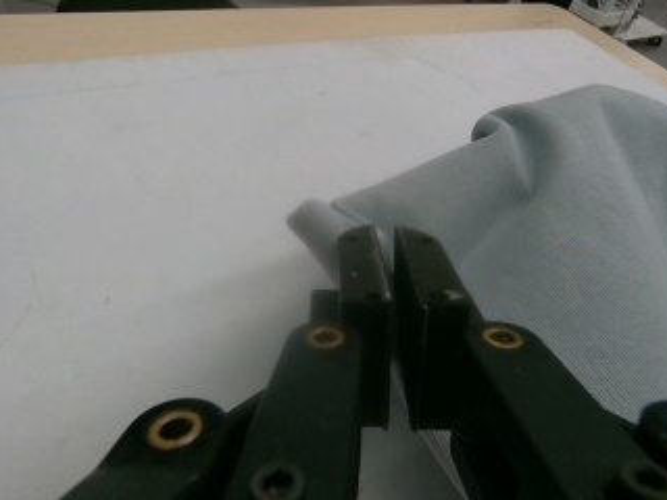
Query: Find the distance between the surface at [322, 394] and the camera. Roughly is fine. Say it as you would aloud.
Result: Six centimetres.
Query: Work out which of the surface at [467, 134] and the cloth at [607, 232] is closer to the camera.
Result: The cloth at [607, 232].
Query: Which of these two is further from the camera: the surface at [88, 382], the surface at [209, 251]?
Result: The surface at [209, 251].
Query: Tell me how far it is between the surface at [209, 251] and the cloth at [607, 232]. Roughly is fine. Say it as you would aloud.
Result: Thirteen centimetres.
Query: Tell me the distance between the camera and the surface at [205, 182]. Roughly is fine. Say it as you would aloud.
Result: Eighteen centimetres.
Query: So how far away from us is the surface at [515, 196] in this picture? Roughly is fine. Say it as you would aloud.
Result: Thirteen centimetres.
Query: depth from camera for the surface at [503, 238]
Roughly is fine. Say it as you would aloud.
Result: Thirteen centimetres.
